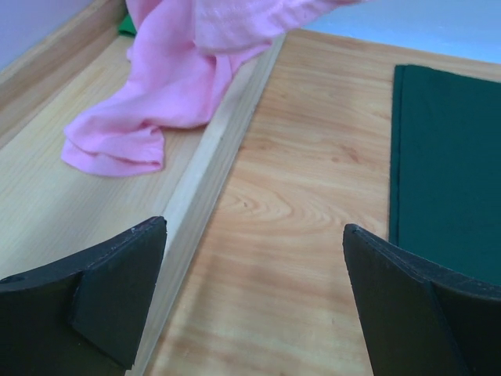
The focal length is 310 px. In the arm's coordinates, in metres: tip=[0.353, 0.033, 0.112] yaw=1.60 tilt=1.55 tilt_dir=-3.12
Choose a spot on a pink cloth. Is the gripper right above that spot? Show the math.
Pink cloth: pixel (189, 50)
Spot straight below the gripper: (250, 298)
Gap right in the picture: about -0.078 m
Gap up in the picture: about 0.255 m
Picture right, in the arm's axes = (cos(yaw), sin(yaw)) = (cos(1.60), sin(1.60)) = (-0.029, 1.000)
Picture up, in the arm's axes = (-sin(yaw), cos(yaw)) = (-1.000, -0.029)
Move = gap right * picture right + gap up * picture up = -0.078 * (-0.029, 1.000) + 0.255 * (-1.000, -0.029) = (-0.253, -0.085) m
Goal = tip + move = (0.353, 0.033) + (-0.253, -0.085) = (0.100, -0.052) m
Distance to move = sqrt((-0.253)^2 + (-0.085)^2) = 0.267 m
Lined up (within 0.02 m)? 0.267 >= 0.02, so no
